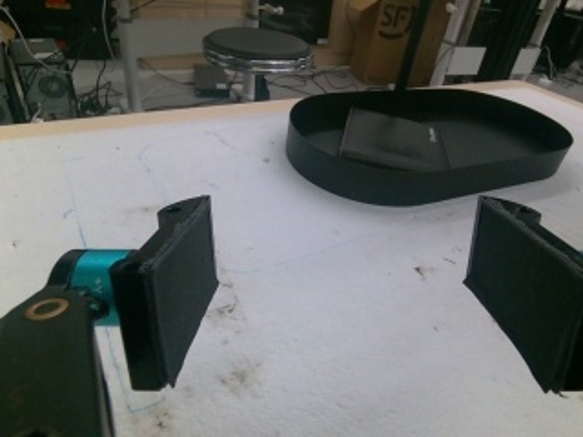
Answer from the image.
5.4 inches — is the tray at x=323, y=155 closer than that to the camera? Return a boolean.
false
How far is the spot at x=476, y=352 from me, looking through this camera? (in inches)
The spot at x=476, y=352 lies at roughly 7.7 inches from the camera.
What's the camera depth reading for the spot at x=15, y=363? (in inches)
The z-distance from the camera to the spot at x=15, y=363 is 2.2 inches.
